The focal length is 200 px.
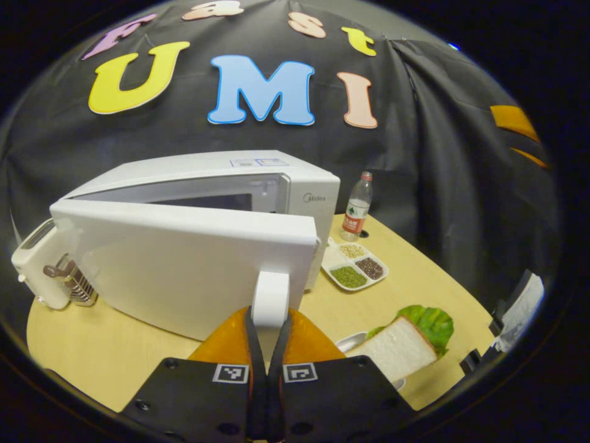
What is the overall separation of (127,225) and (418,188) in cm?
109.5

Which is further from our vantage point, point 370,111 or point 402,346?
point 370,111

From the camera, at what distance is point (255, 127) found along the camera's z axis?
550 millimetres

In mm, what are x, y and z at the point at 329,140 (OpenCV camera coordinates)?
(137, -335, 663)

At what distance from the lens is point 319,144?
657 mm

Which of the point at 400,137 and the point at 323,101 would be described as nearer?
the point at 323,101

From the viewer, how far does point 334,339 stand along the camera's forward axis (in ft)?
0.946

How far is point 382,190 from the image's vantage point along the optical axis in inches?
31.84

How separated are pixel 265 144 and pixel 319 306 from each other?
54.5 cm

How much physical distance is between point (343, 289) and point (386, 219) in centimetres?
59.5

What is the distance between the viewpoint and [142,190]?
0.633ft

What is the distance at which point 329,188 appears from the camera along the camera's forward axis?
0.899 feet

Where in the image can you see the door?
[177, 264]

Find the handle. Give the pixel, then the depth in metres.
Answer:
(270, 299), 0.114 metres

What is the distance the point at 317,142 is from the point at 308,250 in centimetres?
62.9

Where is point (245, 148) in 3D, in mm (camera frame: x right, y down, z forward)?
(-148, -262, 566)

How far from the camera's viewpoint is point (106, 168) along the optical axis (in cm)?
34.9

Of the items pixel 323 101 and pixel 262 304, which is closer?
pixel 262 304

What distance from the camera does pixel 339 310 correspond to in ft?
1.171

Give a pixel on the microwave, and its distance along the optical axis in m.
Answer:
(263,184), 0.268 m
